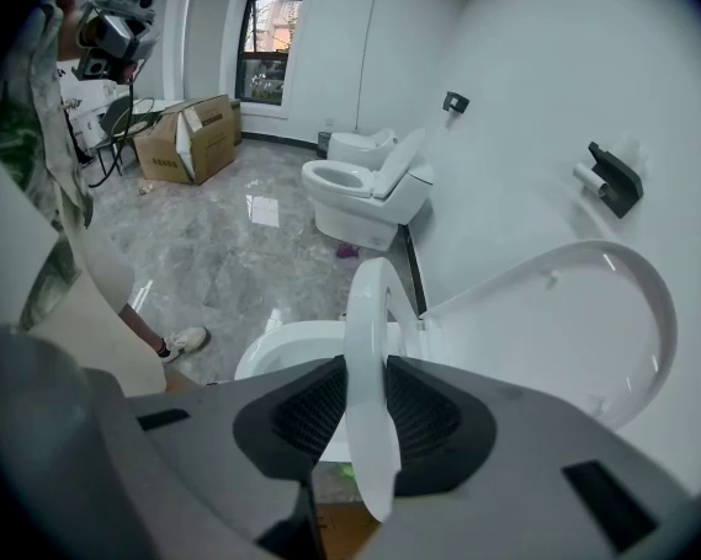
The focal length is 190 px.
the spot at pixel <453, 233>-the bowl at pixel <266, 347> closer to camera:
The bowl at pixel <266, 347>
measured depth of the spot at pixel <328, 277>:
114 cm
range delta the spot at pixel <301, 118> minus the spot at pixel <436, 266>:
78 cm
